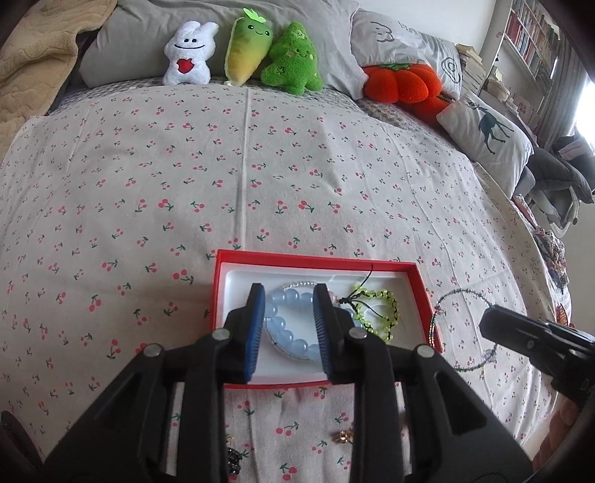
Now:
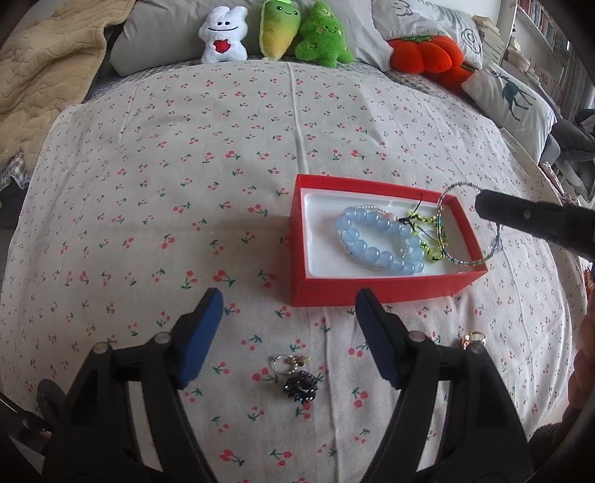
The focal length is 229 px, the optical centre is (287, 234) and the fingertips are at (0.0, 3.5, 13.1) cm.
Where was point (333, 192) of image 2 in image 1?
[261, 267]
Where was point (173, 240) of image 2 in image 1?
[100, 303]
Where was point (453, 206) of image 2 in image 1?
[410, 272]
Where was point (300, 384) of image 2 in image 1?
[222, 461]
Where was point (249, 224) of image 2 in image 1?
[173, 293]
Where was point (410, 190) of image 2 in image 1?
[357, 262]
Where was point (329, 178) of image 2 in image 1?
[256, 252]
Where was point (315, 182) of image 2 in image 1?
[239, 257]
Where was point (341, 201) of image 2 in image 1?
[271, 277]
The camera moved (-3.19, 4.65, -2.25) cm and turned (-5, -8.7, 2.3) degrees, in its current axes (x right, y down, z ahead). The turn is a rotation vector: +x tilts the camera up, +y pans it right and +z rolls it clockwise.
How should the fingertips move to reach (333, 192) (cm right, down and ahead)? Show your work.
In image 1: (261, 267)
Lens distortion: small
With the camera's turn undone = (261, 267) rotated by (5, 8.7, -2.3) degrees = (297, 247)
Parallax in y = 247 - 192 = 55 px
Pixels from centre = 247 - 234 = 13 px
Depth = (focal length * move down - pixels from centre * move ahead) / parallax = (229 * 4.65 - 13 * (-2.25)) / 55 = (1064.85 - (-29.25)) / 55 = 1094.1 / 55 = 19.9 cm
Right of the camera = (x - centre x) * depth / focal length = (333 - 287) * 19.9 / 229 = 4.0 cm
Down from the camera = (y - centre y) * depth / focal length = (192 - 234) * 19.9 / 229 = -3.6 cm
Offset = (right, down, depth) - fingertips = (4.0, -3.6, 19.9) - (0.0, 3.5, 13.1) = (4.0, -7.1, 6.8) cm
Between the fingers? no
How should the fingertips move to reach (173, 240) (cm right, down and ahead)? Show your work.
In image 1: (100, 303)
Lens distortion: too large to triangulate
Estimated depth ≈ 19.3 cm
Right of the camera ≈ -10.5 cm
Down from the camera ≈ 0.6 cm
Offset = (right, down, depth) - fingertips = (-10.5, 0.6, 19.3) - (0.0, 3.5, 13.1) = (-10.5, -2.9, 6.2) cm
Between the fingers? no
